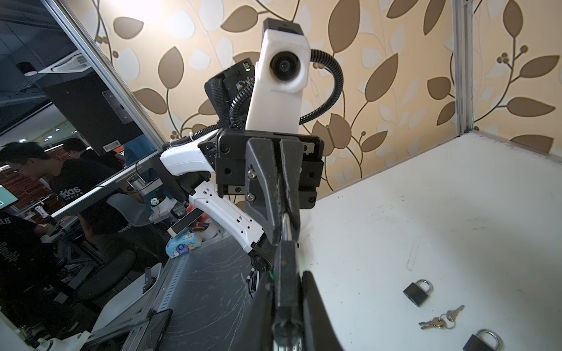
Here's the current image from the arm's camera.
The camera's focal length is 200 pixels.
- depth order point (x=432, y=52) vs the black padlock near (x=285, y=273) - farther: point (x=432, y=52)
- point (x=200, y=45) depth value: 58.8 cm
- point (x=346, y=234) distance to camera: 58.4 cm
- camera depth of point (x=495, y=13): 52.4 cm
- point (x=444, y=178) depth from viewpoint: 59.2 cm
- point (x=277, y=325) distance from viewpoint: 6.4 cm
